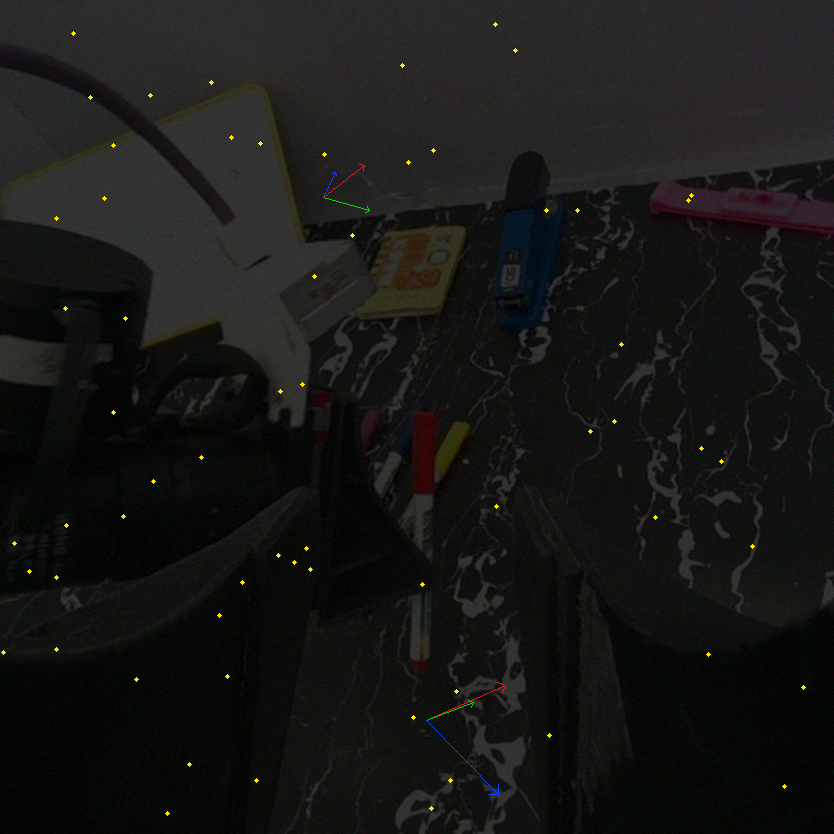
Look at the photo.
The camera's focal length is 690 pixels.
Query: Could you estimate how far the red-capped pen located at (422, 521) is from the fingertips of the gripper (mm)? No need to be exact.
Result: About 194 mm
